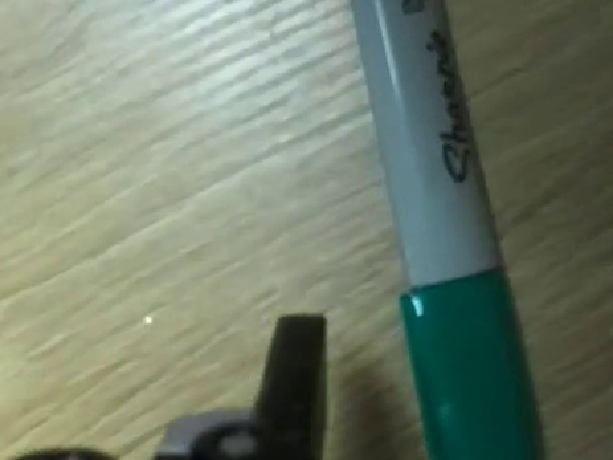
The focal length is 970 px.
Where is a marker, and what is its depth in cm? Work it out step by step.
Position in the image: (456, 305)
Endpoints: (387, 191), (481, 173)
Apparent size = √((481 − 387)² + (191 − 173)²) = 96 px
Actual size ≈ 1.8 cm
Depth = focal length × actual size ÷ apparent size = 970 × 1.8 ÷ 96 = 18.2 cm
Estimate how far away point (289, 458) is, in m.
0.114
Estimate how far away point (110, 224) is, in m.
0.194
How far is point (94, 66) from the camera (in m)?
0.192
